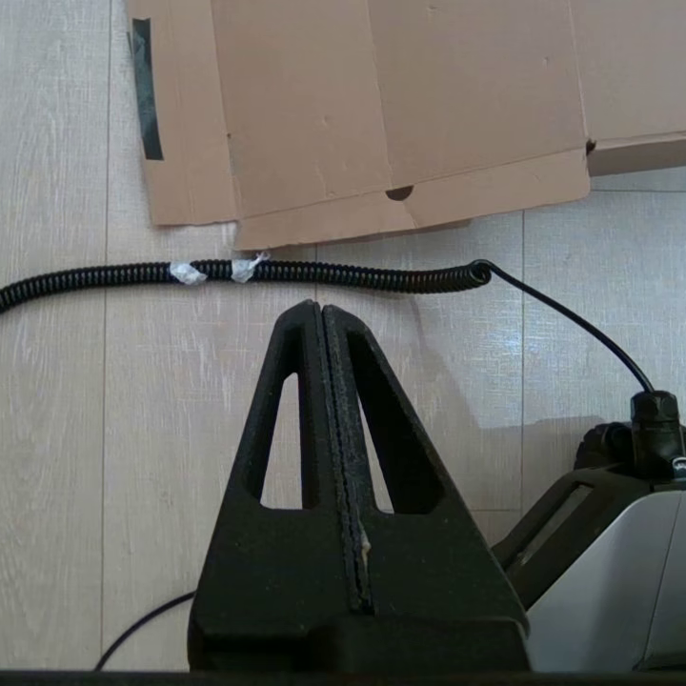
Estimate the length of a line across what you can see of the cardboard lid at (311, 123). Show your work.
Actual size ≈ 37.9 cm
Edges: (158, 123), (584, 123)
Size in the image = 584 − 158 = 426 px
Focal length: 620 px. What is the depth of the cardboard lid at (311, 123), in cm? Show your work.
Distance from the camera = focal length × actual size ÷ size in the image = 620 × 37.9 ÷ 426 = 55.2 cm
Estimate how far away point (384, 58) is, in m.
0.551
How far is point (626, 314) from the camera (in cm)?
61.0
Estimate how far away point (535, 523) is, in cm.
40.8
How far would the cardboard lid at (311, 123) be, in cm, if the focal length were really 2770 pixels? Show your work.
Distance from the camera = focal length × actual size ÷ size in the image = 2770 × 37.9 ÷ 426 = 246.4 cm
